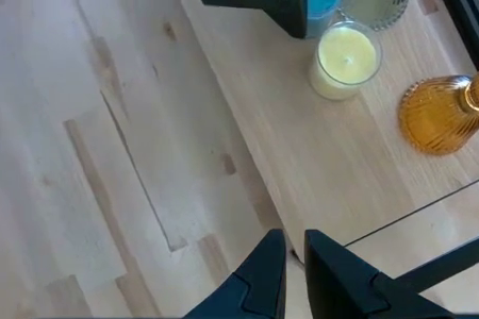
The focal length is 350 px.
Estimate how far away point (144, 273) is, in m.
0.320
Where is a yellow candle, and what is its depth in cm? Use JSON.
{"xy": [347, 60], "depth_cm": 26.5}
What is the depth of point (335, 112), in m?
0.298
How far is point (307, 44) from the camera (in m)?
0.301
